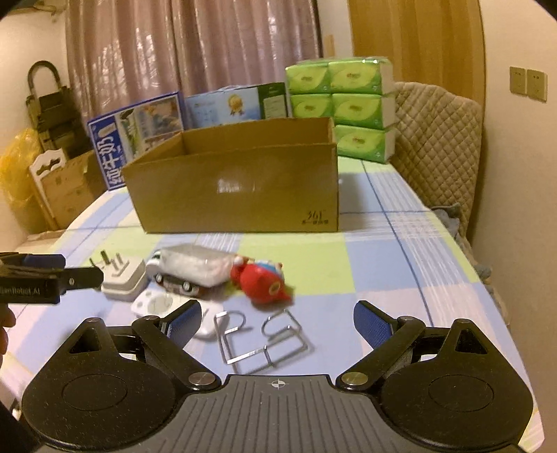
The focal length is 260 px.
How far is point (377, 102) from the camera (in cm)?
47.9
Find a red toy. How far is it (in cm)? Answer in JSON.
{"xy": [260, 279], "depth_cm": 24.3}
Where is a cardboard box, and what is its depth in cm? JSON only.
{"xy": [267, 175], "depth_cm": 32.4}
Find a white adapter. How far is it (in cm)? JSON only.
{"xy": [126, 279], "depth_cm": 28.0}
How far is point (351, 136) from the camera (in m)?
0.573
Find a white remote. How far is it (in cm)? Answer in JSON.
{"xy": [159, 302], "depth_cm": 26.1}
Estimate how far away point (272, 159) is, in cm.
31.0
